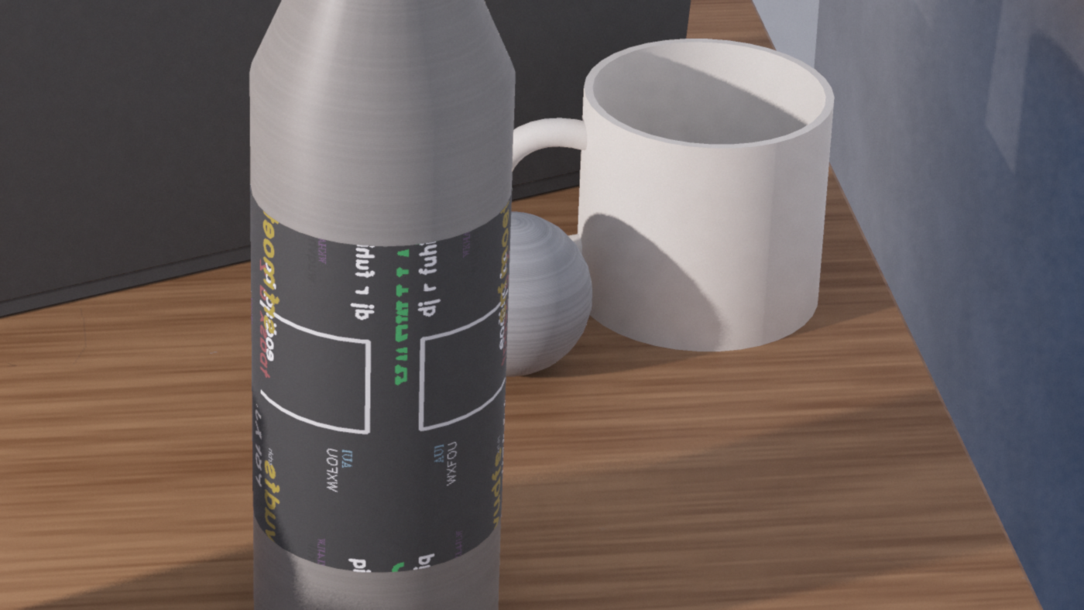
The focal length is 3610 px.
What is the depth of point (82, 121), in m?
1.243
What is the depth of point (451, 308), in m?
1.034
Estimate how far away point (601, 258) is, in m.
1.275
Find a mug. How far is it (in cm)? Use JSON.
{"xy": [699, 206], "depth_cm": 124.3}
